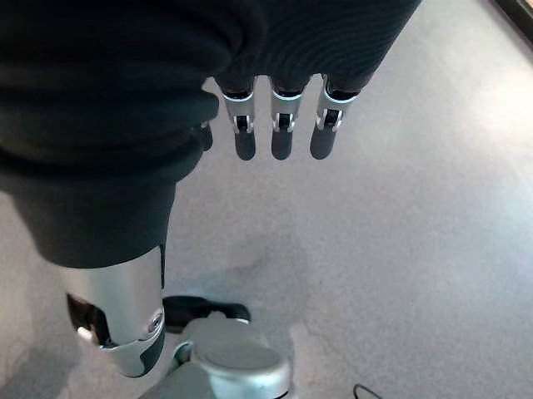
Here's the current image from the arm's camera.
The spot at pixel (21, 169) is 0.522 meters above the floor.
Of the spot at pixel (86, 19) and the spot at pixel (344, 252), the spot at pixel (86, 19) is higher.
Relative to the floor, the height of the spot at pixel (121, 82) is 0.534 meters.
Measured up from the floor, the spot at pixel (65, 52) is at 0.541 meters.
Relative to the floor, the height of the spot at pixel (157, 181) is 0.511 meters.
